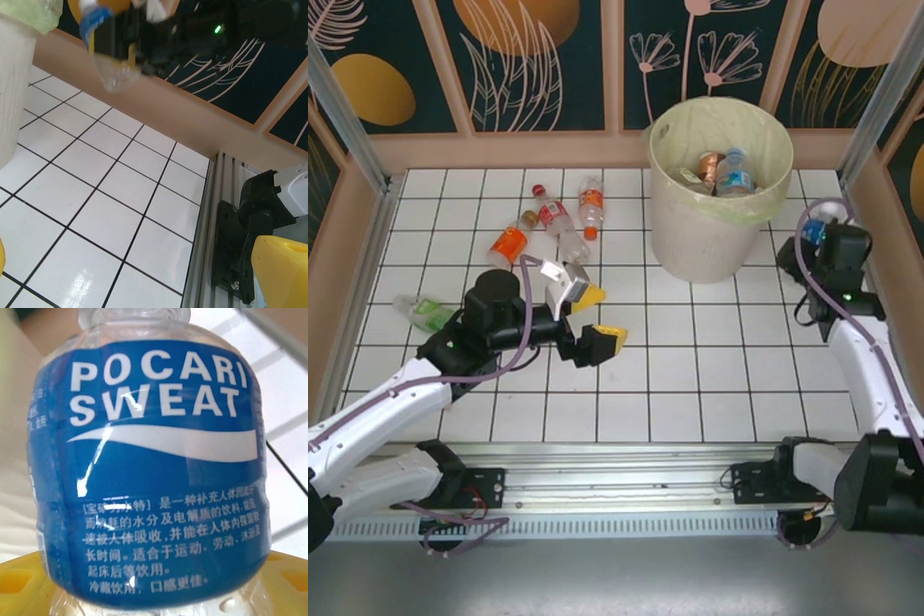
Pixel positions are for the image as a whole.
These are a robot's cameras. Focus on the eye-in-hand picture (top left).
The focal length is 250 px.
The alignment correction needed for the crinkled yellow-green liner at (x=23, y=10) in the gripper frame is 107 mm to the left and 91 mm up.
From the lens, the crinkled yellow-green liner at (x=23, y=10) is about 260 mm away.
